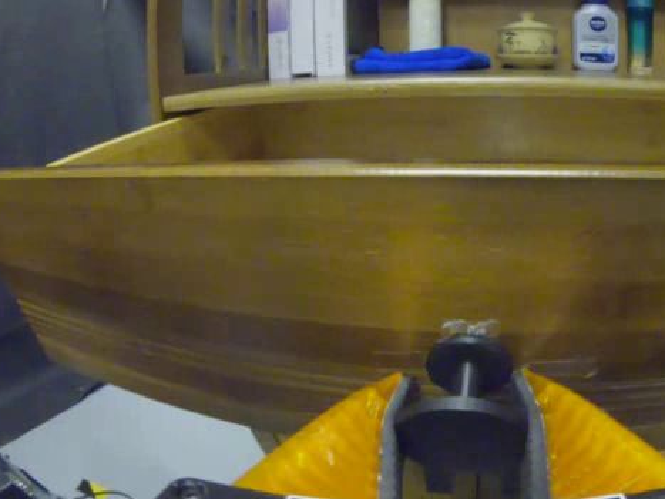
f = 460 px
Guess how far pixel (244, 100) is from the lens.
approx. 0.327 meters
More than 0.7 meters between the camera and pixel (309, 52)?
no
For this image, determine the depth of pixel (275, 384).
approx. 0.175 meters
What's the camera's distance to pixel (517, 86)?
approx. 0.255 meters
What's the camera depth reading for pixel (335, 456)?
approx. 0.099 meters
